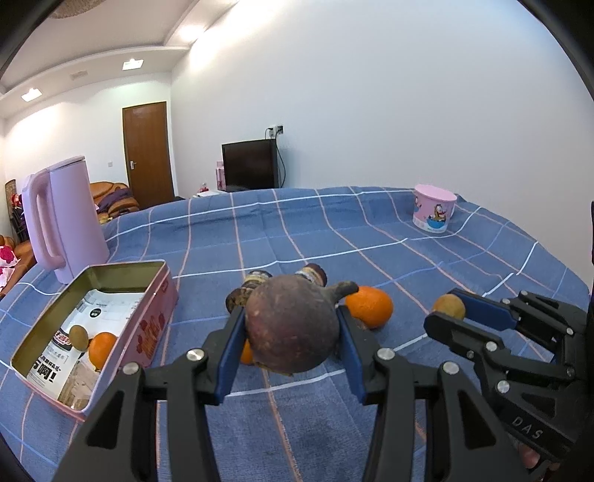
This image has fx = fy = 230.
The scene depth at point x=419, y=191 is 410 millimetres.
The z-distance from the camera to point x=166, y=197 is 3836 millimetres.
Of point x=247, y=285 and point x=372, y=252, the one in front from the camera's view is point x=247, y=285.
Point x=274, y=322 has a depth from the camera of 89 millimetres.
In camera coordinates, point x=121, y=265 has a depth of 233 millimetres.
Point x=247, y=154 appears at a camera distance of 1759 millimetres.
